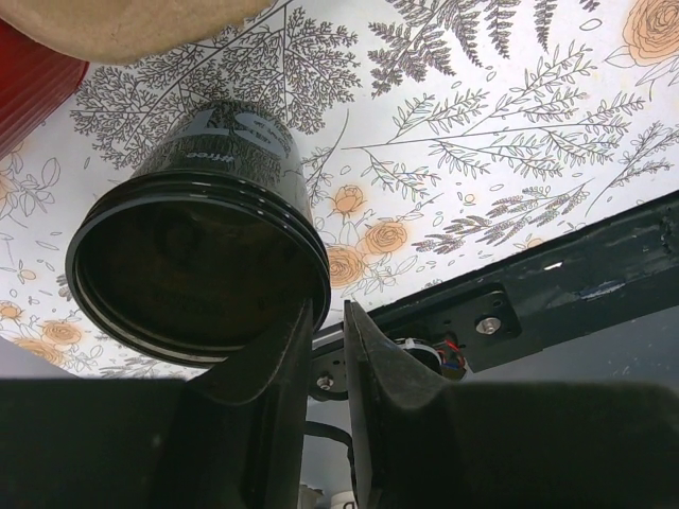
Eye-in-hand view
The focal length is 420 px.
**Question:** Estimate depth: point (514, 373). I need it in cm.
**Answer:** 40.0

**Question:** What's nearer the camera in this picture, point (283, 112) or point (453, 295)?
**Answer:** point (283, 112)

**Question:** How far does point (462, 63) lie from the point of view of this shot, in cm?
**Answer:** 19.7

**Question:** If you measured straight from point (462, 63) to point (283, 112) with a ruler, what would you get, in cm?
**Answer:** 9.0

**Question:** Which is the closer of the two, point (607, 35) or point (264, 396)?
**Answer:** point (264, 396)

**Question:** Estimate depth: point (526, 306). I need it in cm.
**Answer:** 33.0

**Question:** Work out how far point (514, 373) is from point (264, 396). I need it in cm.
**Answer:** 39.5

